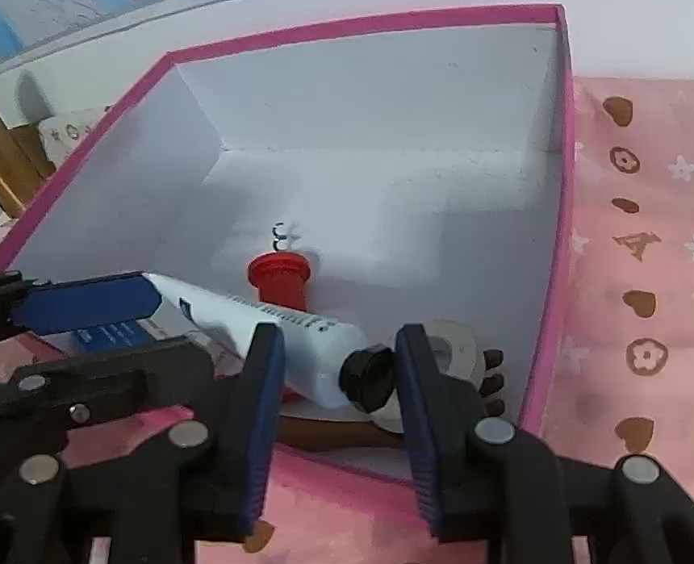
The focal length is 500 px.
Input: How far apart, point to point, are point (365, 541) and point (640, 221) in inches? Just the number.
Output: 9.0
Input: Now find how far point (316, 555) is from point (332, 18). Report lengths in inches. Just the number.
Output: 12.9
Input: How far into the scene is point (344, 354), counting from the camera in inches? Just the number.
Output: 5.1
Input: How far away from the viewer does point (564, 346) sit in inches? Just the number.
Output: 8.8
Input: Could you estimate how much farther point (516, 336) is from the camera than point (365, 541) in inches? Just the number.
Output: 1.4
Input: Given point (640, 221) and point (316, 555), return the one closer to the camera.
Output: point (316, 555)
Input: Point (564, 346) to point (516, 336), how far in inches? Just the number.
Output: 1.0
Input: Camera distance of point (332, 18) in inches? Just the number.
Output: 12.3
